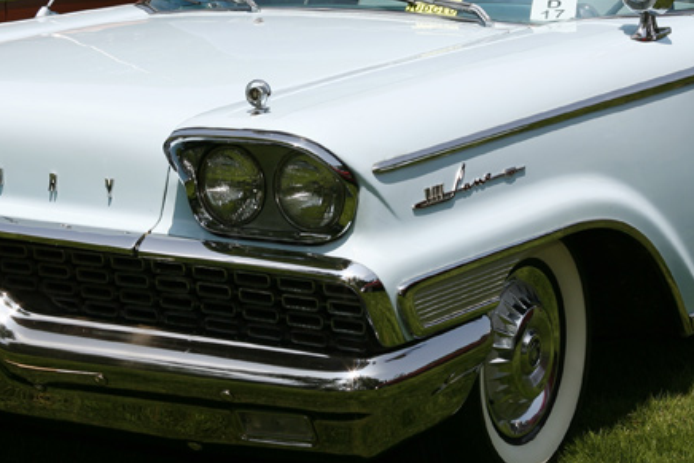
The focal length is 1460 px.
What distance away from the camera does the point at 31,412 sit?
2951 millimetres

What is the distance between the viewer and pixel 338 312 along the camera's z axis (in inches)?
104

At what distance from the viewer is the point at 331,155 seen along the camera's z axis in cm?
258

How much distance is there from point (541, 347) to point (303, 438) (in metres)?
0.76

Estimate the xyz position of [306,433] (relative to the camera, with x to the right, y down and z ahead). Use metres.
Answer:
(-0.07, 0.37, 2.71)

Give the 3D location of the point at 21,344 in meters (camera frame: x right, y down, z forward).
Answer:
(-0.61, 0.21, 2.79)

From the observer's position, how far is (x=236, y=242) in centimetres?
266

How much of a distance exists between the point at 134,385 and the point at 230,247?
0.32 metres

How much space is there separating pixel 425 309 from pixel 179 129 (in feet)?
1.84

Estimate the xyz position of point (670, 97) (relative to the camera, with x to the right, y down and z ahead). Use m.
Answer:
(0.75, -0.31, 3.38)

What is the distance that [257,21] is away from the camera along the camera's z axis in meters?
3.78

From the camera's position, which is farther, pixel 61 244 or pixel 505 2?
pixel 505 2

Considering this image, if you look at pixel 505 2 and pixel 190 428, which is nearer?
pixel 190 428

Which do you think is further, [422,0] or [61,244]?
[422,0]

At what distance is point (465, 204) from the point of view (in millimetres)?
2824

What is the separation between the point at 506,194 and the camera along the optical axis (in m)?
2.92

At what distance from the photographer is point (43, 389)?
2856mm

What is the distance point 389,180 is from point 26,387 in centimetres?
83

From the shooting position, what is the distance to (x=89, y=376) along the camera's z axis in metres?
2.77

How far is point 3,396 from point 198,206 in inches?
23.8

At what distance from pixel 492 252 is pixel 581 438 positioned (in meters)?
0.90
